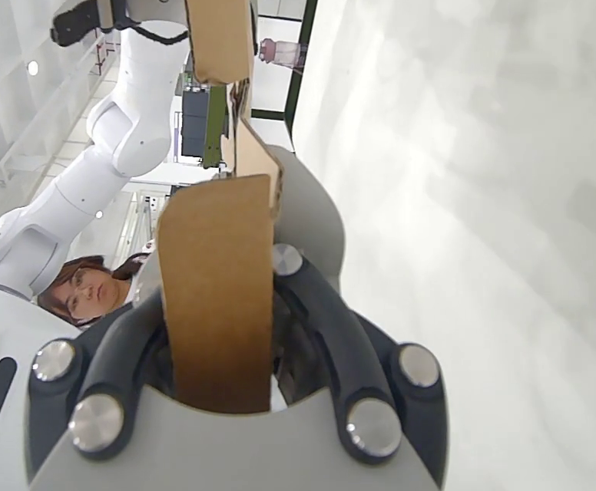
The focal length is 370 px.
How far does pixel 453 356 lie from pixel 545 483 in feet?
0.29

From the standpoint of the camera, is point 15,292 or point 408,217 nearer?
point 408,217

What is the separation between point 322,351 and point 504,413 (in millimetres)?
211

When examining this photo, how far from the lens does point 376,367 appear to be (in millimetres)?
74

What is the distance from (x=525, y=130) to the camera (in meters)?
0.20

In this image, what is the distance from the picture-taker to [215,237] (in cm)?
7.2

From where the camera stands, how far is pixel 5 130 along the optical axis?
446.4 centimetres

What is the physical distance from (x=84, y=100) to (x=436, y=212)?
7.32 m

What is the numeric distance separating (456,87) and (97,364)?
0.911 feet

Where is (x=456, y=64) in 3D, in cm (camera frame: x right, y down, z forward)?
(11.6, -13.0, 25.4)

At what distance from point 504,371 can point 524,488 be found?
5.9 centimetres

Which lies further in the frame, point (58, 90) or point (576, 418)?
point (58, 90)

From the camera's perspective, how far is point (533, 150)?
0.20m

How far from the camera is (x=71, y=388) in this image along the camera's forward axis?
0.07 metres

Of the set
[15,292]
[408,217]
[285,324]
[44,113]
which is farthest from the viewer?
[44,113]

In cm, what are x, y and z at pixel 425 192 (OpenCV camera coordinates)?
(10.4, -4.4, 30.7)

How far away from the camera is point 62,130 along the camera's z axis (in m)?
5.52

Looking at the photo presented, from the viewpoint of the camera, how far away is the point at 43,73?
16.006 ft

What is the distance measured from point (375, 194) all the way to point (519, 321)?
8.00 inches

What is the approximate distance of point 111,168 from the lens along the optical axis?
517 millimetres

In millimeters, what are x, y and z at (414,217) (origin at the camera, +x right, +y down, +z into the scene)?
(99, -25, 325)

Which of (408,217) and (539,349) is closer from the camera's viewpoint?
(539,349)

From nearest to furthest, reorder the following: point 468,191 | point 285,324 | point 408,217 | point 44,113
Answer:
1. point 285,324
2. point 468,191
3. point 408,217
4. point 44,113
